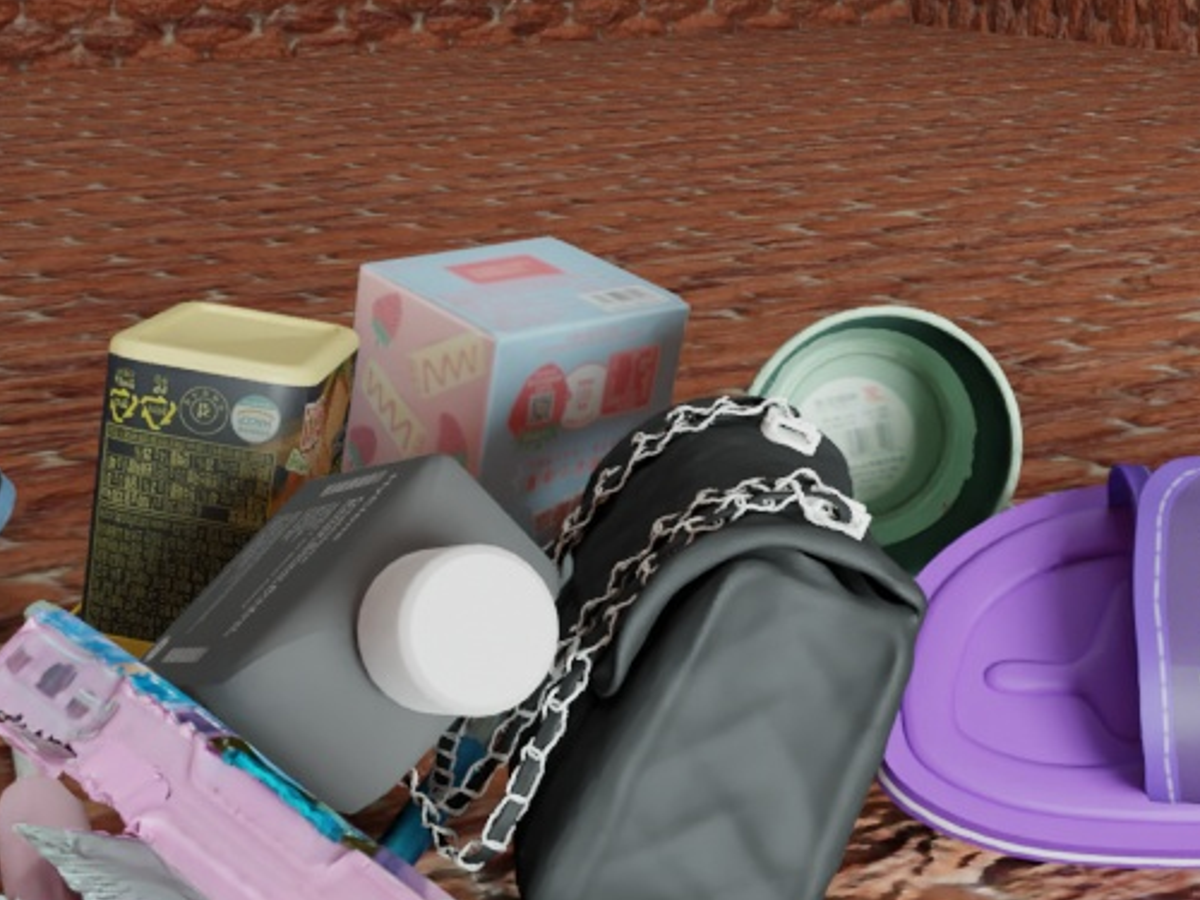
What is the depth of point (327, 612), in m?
0.516
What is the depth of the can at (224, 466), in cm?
73.0
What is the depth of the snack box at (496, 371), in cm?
79.4
